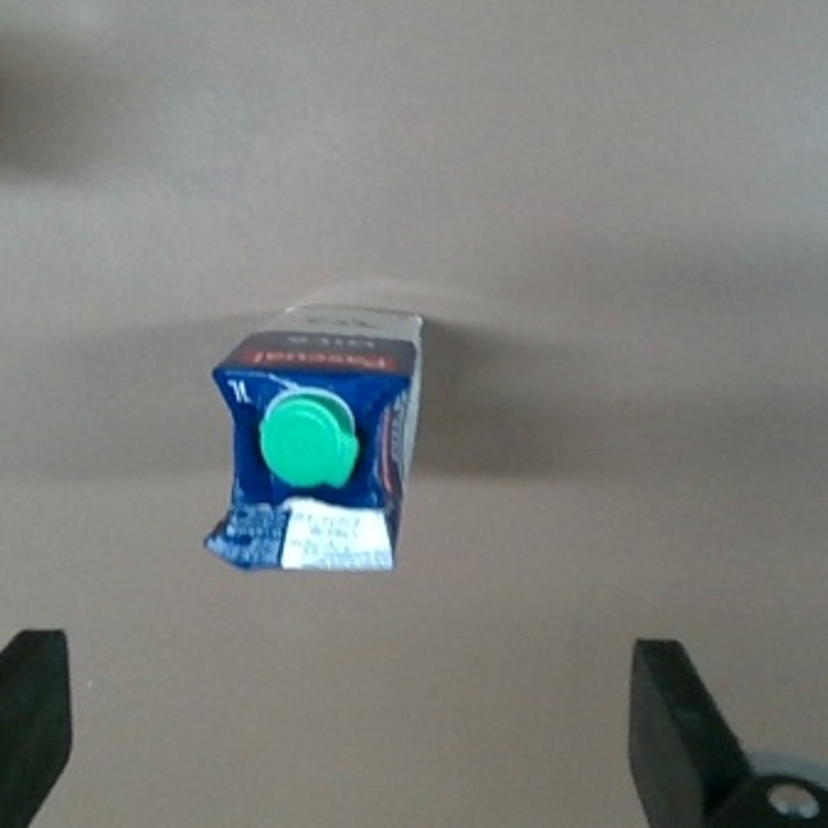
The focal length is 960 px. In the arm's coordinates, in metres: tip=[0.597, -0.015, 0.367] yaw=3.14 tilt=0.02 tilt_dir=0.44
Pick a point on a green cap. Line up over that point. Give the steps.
Green cap: pixel (309, 430)
Spot straight below the gripper: (393, 454)
Error right in the image ≈ -0.028 m
Error up in the image ≈ 0.012 m
Image right, in the arm's axes = (cos(yaw), sin(yaw)) = (cos(3.14), sin(3.14)) = (-1.000, 0.002)
Image up, in the arm's axes = (-sin(yaw), cos(yaw)) = (-0.002, -1.000)
Move = error right * image right + error up * image up = -0.028 * (-1.000, 0.002) + 0.012 * (-0.002, -1.000) = (0.028, -0.012) m
Target = tip + move = (0.597, -0.015) + (0.028, -0.012) = (0.625, -0.027) m
Distance to move = sqrt(0.028^2 + (-0.012)^2) = 0.030 m
Already lined up (within 0.02 m)? 0.030 >= 0.02, so no
